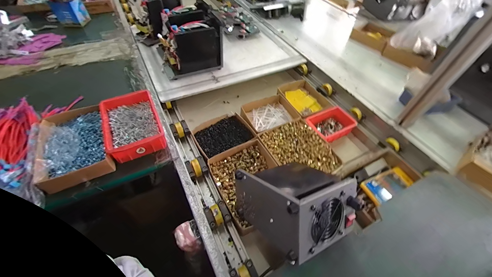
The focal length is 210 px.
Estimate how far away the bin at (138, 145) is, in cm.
59.0
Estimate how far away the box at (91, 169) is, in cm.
54.5
